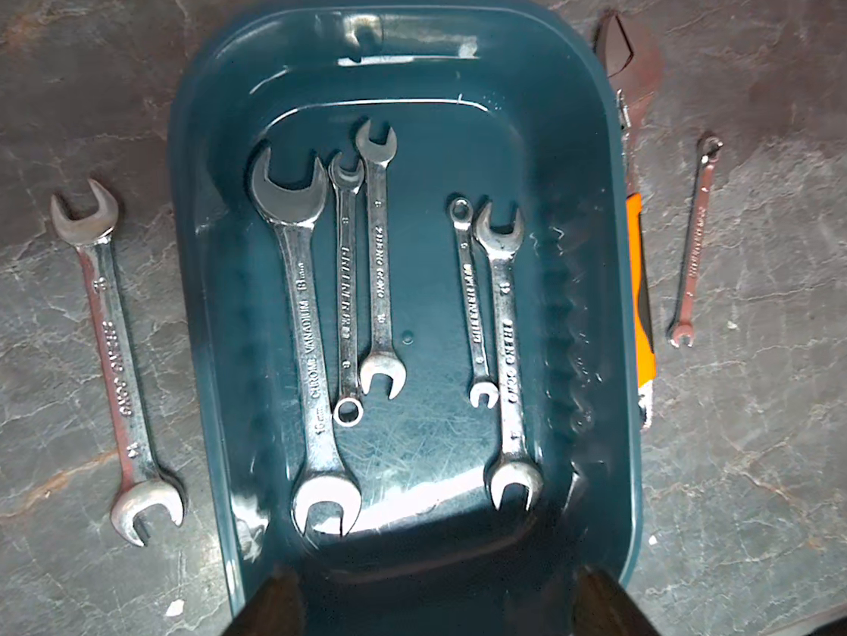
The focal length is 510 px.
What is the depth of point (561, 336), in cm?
25.5
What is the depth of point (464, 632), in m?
0.221
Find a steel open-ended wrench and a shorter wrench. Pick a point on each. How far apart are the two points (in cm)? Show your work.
Steel open-ended wrench: pixel (511, 470), depth ≈ 26.2 cm
Shorter wrench: pixel (460, 211), depth ≈ 25.3 cm
Offset in the image plane ≈ 12.6 cm
Depth offset = 26.2 - 25.3 = 0.9 cm
Distance = √(offset in the image plane² + depth offset²) = √(12.6² + 0.9²) = 12.6 cm
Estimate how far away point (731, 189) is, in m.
0.289
